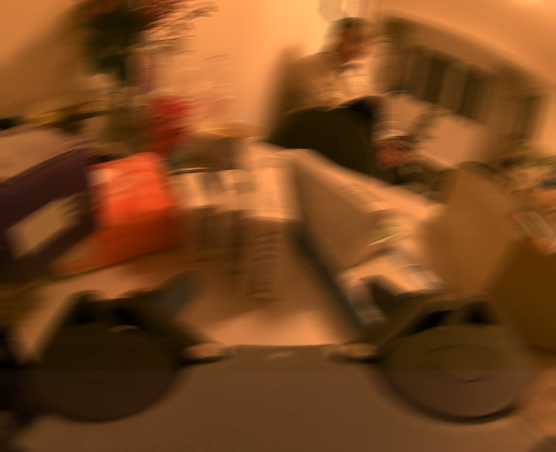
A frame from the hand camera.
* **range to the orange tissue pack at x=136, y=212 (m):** 0.192
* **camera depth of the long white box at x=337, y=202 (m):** 0.232
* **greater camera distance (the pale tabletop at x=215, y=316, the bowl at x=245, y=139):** bowl
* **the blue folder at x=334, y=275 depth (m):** 0.221
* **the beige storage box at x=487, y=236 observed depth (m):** 0.204
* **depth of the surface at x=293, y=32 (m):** 0.956
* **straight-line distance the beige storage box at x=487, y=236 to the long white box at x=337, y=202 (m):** 0.167
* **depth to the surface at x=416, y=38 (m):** 3.231
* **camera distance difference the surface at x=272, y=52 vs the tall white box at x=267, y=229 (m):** 0.725
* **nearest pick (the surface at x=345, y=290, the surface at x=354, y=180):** surface at x=345, y=290
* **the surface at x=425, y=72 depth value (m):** 3.525
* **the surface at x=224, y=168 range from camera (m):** 0.338
